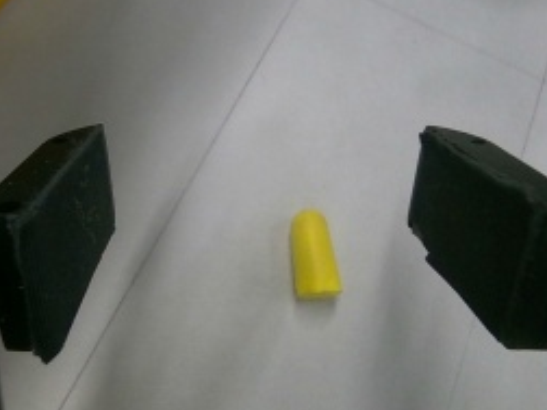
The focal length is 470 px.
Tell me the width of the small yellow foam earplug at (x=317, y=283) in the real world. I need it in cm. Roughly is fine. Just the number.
1

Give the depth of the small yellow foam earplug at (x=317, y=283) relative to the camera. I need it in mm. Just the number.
121

